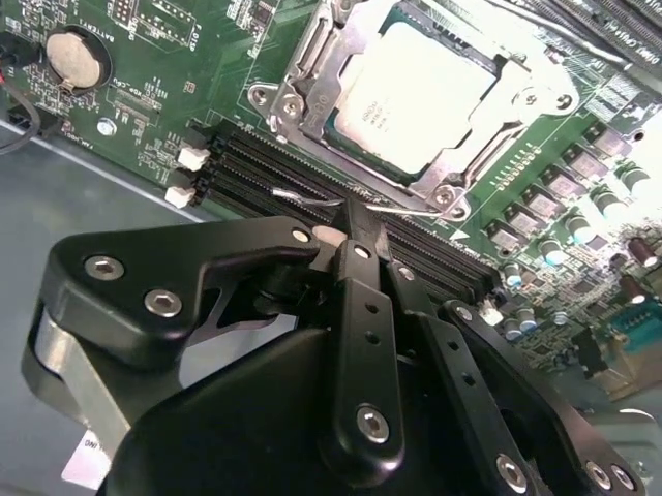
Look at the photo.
[request] How far away does the spot at pixel (142, 376) sit from the point where this was shot? Roughly is fine. Don't use digits.
[reply] seven centimetres
[request] Which is closest to the camera between the spot at pixel (441, 382) and the spot at pixel (254, 177)?
[reply] the spot at pixel (441, 382)
[request] How much distance separates the camera from the spot at pixel (457, 254)? Roughly is fine. Don't use digits.
[reply] nineteen centimetres
[request] what's the real distance the spot at pixel (441, 382) to the spot at pixel (142, 376)
Roughly is fine. Don't use digits.
[reply] six centimetres
[request] What's the depth of the spot at pixel (423, 320) in this frame? Roughly is fine. Don't use digits.
[reply] ten centimetres
